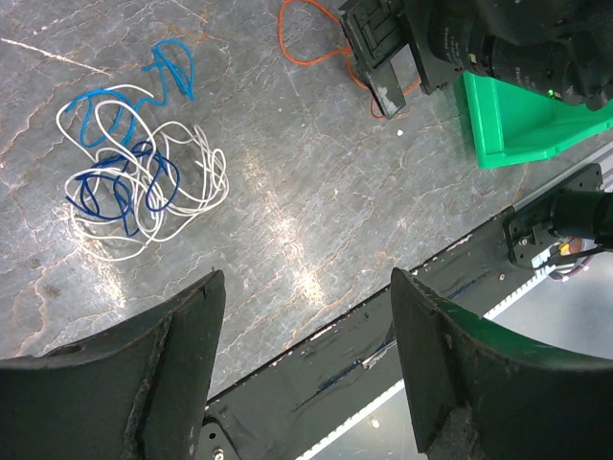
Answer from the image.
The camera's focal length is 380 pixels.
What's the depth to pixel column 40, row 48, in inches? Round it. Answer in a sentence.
In this image, the depth of pixel column 40, row 48 is roughly 11 inches.
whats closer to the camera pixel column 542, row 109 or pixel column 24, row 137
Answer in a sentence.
Between pixel column 542, row 109 and pixel column 24, row 137, the one that comes first in depth is pixel column 24, row 137.
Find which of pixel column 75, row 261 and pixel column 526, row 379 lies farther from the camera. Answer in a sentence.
Of pixel column 75, row 261 and pixel column 526, row 379, the one sitting further away is pixel column 75, row 261.
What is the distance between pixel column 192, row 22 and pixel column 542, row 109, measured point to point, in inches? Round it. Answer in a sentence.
The estimated distance from pixel column 542, row 109 to pixel column 192, row 22 is 17 inches.
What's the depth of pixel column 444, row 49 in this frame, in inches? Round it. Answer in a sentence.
From where the picture was taken, pixel column 444, row 49 is about 10 inches away.
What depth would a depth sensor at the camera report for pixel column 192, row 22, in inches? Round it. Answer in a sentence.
The z-distance from the camera to pixel column 192, row 22 is 12 inches.
